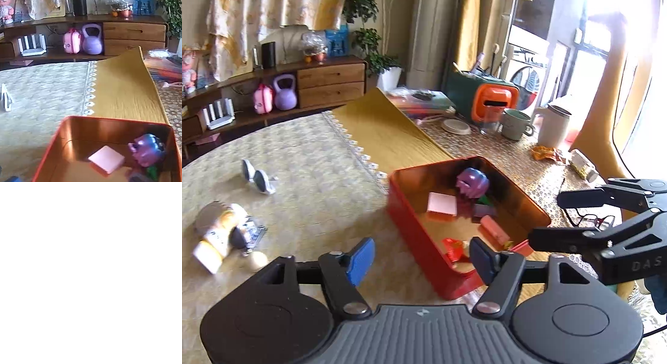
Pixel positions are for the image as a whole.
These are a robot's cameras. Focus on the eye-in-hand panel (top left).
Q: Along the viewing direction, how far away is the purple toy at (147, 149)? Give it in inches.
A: 11
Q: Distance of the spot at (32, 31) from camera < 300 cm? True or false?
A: True.
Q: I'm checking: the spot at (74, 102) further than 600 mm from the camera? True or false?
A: False.
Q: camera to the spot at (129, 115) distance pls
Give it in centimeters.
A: 46
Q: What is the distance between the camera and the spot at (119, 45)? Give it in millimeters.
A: 1715
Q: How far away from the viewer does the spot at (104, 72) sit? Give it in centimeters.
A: 67
